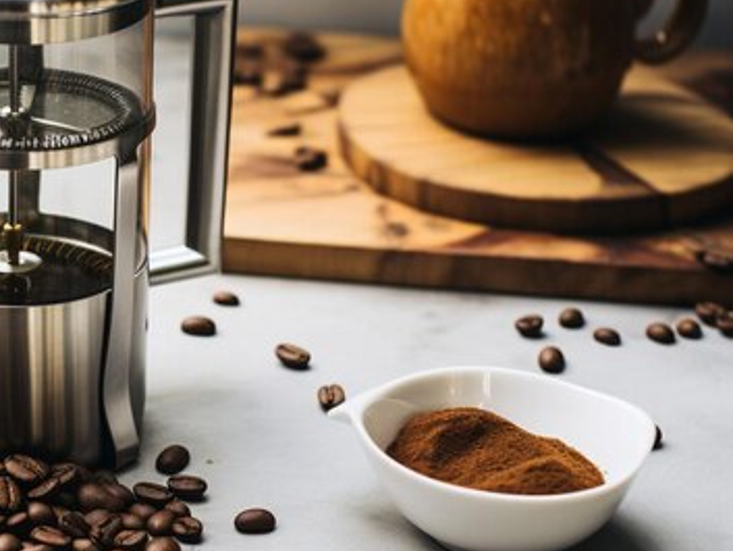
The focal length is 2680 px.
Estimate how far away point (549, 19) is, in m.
1.122
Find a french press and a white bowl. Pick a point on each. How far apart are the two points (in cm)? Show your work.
French press: at (34, 167), depth ≈ 91.2 cm
White bowl: at (530, 412), depth ≈ 96.0 cm
Difference across the image ≈ 19.7 cm
Depth difference = 96.0 - 91.2 = 4.8 cm
Straight-line distance = sqrt(difference across the image^2 + depth difference^2) = sqrt(19.7^2 + 4.8^2) = 20.3 cm
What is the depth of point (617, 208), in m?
1.113
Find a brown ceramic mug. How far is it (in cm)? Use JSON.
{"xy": [536, 17], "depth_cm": 112.3}
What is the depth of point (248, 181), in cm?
115.9
